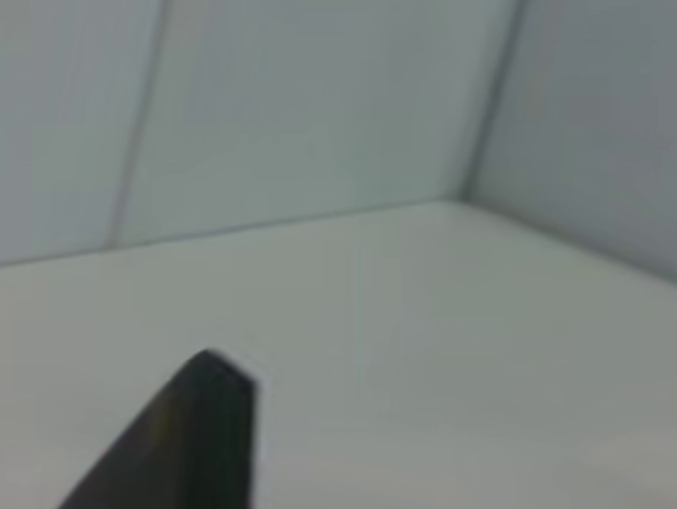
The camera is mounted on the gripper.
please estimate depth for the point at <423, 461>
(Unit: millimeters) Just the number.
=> 483
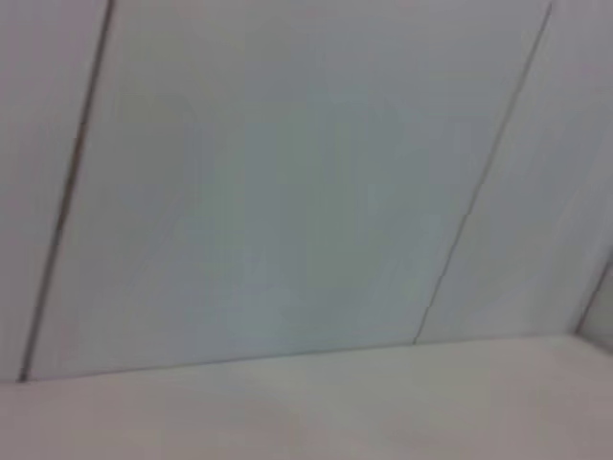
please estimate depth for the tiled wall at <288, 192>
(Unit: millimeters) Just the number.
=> 436
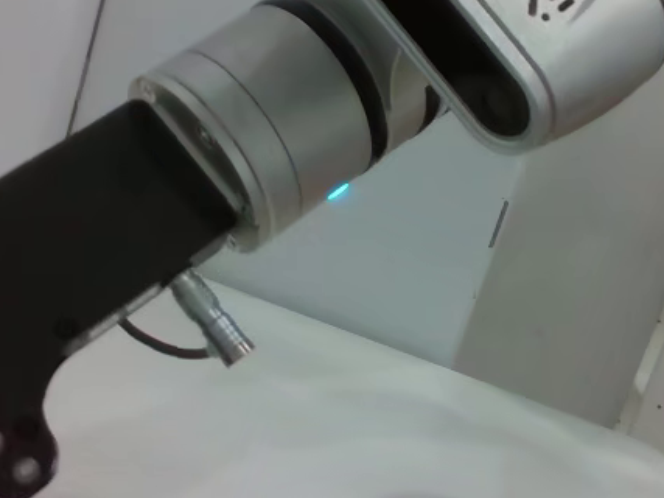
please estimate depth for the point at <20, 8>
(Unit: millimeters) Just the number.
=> 743
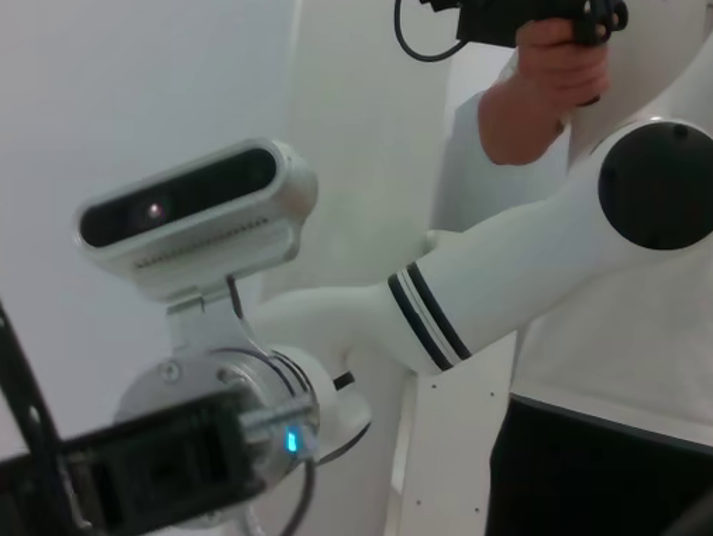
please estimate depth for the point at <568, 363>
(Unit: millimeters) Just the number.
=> 976
